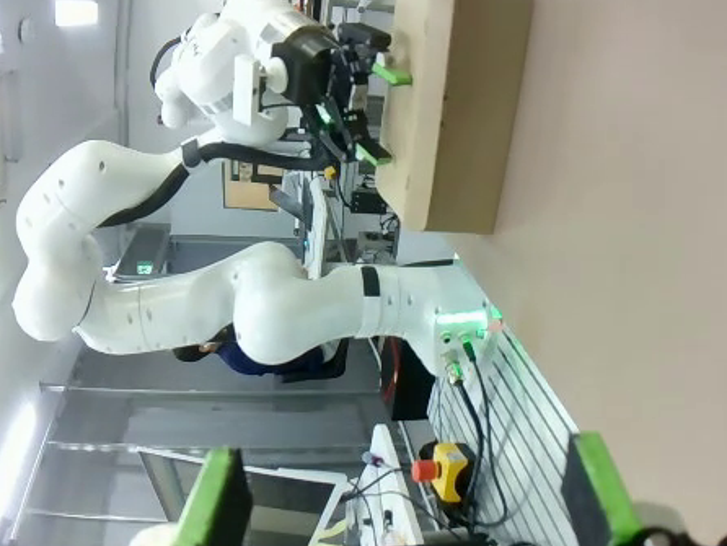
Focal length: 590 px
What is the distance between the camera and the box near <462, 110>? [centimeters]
52.2 centimeters
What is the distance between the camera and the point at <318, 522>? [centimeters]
110.7 centimeters
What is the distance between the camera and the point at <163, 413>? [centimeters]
375.2 centimeters
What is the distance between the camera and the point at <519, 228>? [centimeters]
52.2 centimeters
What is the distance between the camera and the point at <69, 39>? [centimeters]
356.8 centimeters
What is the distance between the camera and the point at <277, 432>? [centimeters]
395.6 centimeters
